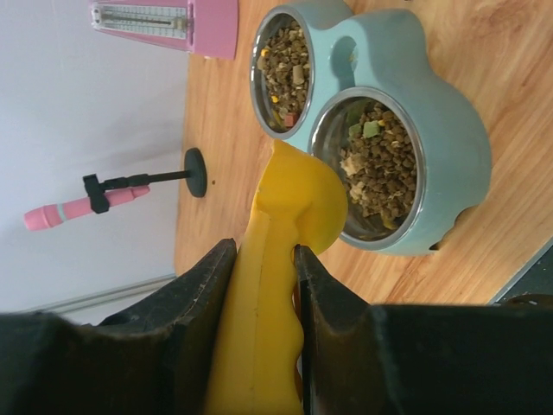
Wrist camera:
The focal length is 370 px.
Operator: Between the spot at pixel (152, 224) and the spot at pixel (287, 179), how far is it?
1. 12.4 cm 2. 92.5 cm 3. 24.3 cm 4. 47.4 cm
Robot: 2
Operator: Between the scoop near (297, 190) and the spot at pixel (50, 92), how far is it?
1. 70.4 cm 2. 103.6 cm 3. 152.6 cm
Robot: 1
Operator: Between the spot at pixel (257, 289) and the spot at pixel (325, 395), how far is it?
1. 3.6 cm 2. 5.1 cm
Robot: 2
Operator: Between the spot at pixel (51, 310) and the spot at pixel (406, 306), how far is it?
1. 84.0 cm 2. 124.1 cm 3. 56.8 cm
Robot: 2
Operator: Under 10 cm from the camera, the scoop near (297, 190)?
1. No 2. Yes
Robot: 1
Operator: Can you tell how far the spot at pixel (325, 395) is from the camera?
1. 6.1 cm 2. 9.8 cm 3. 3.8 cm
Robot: 1
